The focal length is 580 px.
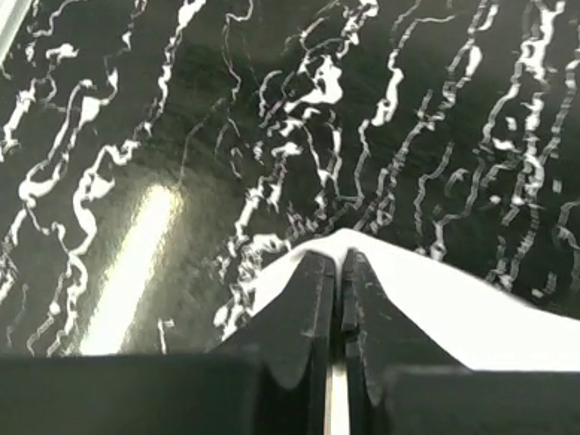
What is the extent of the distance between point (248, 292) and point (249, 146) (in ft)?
0.385

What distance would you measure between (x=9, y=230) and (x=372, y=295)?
42.2 cm

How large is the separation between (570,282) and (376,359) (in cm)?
47.5

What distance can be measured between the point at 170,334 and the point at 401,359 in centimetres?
41.2

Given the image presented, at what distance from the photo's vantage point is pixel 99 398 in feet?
0.113

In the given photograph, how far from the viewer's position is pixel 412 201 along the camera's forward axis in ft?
1.582

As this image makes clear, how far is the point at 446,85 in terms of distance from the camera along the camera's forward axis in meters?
0.484

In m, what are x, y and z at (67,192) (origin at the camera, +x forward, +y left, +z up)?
(0.466, 0.170, 0.020)

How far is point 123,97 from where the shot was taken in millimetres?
468

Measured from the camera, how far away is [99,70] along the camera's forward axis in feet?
1.531

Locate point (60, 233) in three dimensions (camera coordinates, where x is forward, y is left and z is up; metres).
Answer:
(0.466, 0.175, -0.011)

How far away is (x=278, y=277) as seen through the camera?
0.473 metres

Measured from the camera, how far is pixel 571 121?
491 mm

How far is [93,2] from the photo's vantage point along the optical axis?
466mm

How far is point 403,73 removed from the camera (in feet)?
1.580

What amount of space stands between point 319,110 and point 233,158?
8.1 cm

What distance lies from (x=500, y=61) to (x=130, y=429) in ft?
1.687

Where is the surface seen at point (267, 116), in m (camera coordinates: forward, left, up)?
(0.475, 0.017, 0.082)
